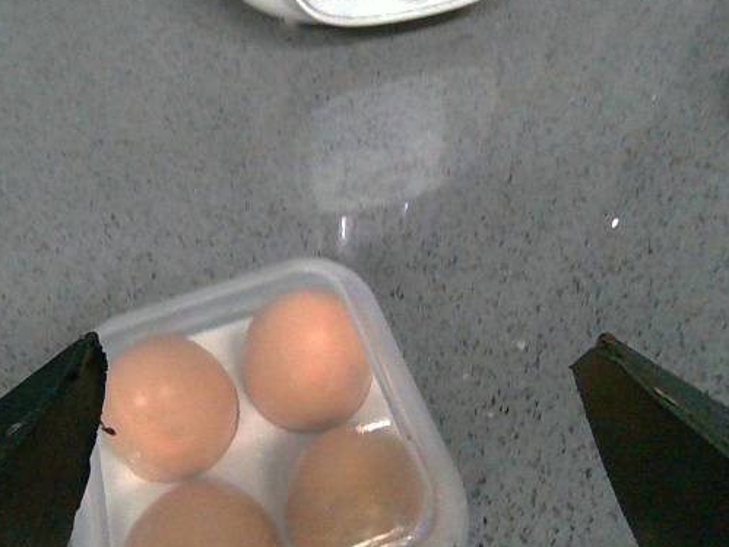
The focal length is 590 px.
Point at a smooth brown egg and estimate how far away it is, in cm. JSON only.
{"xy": [205, 527], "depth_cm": 14.1}
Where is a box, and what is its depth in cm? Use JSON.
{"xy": [195, 310], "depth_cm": 17.3}
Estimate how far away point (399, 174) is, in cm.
29.1
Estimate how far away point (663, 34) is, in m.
0.349
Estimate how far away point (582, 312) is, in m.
0.237
